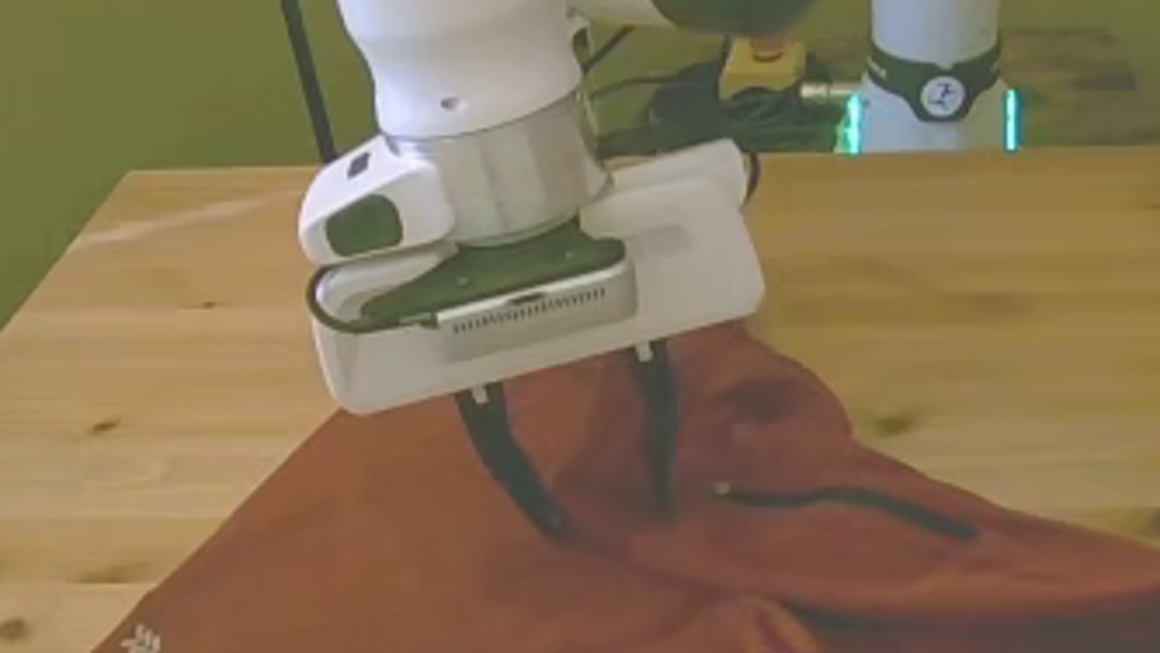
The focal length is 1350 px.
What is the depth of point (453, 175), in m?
0.539
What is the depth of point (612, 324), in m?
0.604
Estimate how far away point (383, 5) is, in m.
0.510
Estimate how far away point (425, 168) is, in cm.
54.1
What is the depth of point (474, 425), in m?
0.623
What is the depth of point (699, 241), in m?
0.595
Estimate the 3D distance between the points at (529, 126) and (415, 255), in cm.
7.8
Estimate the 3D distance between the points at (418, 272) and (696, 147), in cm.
13.1
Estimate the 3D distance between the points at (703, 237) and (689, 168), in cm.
3.2
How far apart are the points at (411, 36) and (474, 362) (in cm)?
15.8
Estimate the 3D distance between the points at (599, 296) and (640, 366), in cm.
4.5
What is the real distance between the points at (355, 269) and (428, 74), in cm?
9.5
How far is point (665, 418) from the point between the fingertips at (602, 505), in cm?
6.3
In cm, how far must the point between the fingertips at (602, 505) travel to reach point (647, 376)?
8.1
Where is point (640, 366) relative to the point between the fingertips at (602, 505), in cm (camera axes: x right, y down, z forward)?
2.2, -7.2, -4.2
